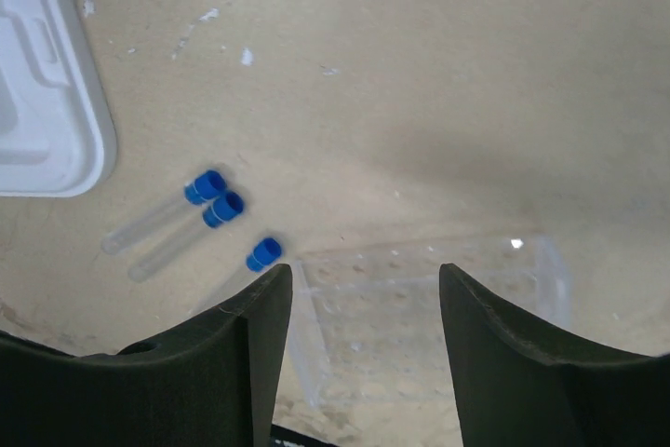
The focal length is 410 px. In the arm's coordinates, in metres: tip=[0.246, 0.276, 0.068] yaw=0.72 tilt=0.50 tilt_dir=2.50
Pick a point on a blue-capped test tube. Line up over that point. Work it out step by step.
Blue-capped test tube: pixel (207, 186)
Going straight down, the gripper lands at: (379, 215)
Gap right in the image: about -0.082 m
Gap up in the image: about 0.016 m
Image right, in the arm's axes = (cos(yaw), sin(yaw)) = (cos(0.72), sin(0.72)) = (0.752, 0.659)
Image up, in the arm's axes = (-sin(yaw), cos(yaw)) = (-0.659, 0.752)
Move = gap right * image right + gap up * image up = -0.082 * (0.752, 0.659) + 0.016 * (-0.659, 0.752) = (-0.072, -0.042) m
New position = tip + move = (0.246, 0.276) + (-0.072, -0.042) = (0.174, 0.234) m
Length of the move = sqrt((-0.072)^2 + (-0.042)^2) = 0.083 m
Lined up to begin with (within 0.02 m)? 0.083 >= 0.02, so no
